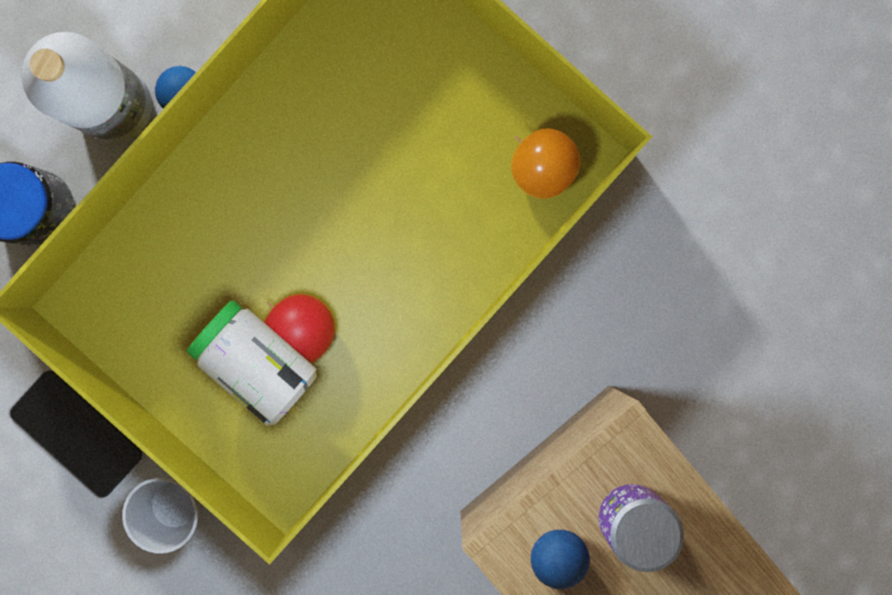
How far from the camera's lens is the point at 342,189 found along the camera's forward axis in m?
1.811

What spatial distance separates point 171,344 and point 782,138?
29.27 inches

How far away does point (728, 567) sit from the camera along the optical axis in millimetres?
1532

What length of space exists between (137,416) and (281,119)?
0.375 metres

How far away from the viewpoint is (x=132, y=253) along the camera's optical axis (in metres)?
1.811

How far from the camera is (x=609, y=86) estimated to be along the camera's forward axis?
1.814m

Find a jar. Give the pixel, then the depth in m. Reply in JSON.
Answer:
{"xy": [252, 363], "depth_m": 1.666}

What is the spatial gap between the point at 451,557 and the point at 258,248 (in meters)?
0.419

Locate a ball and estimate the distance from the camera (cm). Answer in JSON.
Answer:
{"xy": [559, 559], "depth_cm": 147.6}

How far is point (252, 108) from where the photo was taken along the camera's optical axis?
1811mm

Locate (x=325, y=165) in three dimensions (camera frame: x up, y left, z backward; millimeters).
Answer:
(151, 139, -1811)

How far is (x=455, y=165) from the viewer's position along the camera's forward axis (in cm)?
181.1

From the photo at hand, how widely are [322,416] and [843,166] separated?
26.17 inches

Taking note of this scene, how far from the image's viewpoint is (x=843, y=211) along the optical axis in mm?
1814

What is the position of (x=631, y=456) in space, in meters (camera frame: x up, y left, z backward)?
(-0.154, -0.181, -1.533)

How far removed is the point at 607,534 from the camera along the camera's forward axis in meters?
1.446

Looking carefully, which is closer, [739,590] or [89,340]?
[739,590]

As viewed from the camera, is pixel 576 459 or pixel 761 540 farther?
pixel 761 540
